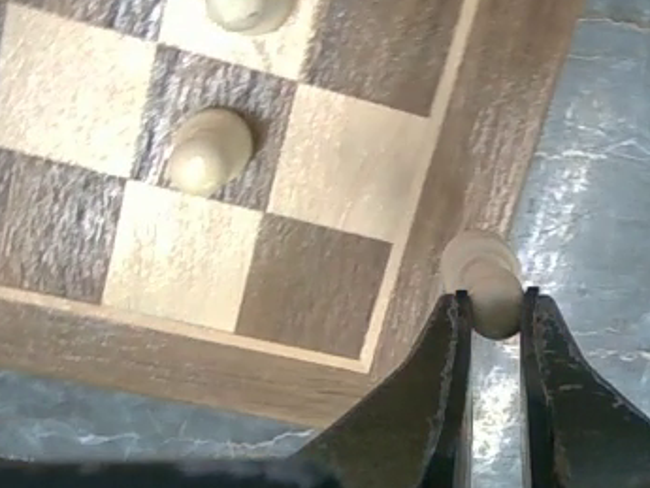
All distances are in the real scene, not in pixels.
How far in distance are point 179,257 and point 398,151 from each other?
5.5 centimetres

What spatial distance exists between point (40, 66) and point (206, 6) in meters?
0.037

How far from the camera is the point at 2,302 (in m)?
0.201

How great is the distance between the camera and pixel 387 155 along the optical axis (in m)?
0.187

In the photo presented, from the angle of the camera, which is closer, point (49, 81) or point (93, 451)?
point (49, 81)

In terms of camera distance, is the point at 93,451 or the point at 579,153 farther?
the point at 93,451

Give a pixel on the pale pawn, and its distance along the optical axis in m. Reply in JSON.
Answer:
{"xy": [485, 283], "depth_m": 0.147}

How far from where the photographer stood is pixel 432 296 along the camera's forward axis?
0.197 metres

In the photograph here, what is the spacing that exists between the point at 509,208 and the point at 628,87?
0.050 meters

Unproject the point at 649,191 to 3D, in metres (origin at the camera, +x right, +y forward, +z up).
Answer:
(0.089, 0.211, 0.014)

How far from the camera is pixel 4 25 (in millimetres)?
183

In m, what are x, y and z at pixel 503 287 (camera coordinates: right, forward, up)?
(0.032, 0.144, -0.008)

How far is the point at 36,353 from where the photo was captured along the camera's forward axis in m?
0.205

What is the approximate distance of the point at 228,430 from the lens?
0.238 metres

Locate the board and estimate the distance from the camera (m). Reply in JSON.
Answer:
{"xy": [528, 44], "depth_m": 0.178}

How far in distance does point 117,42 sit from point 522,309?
0.105 m

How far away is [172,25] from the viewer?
0.181 m

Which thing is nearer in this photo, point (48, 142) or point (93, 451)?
point (48, 142)

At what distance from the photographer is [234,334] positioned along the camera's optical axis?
0.202 metres
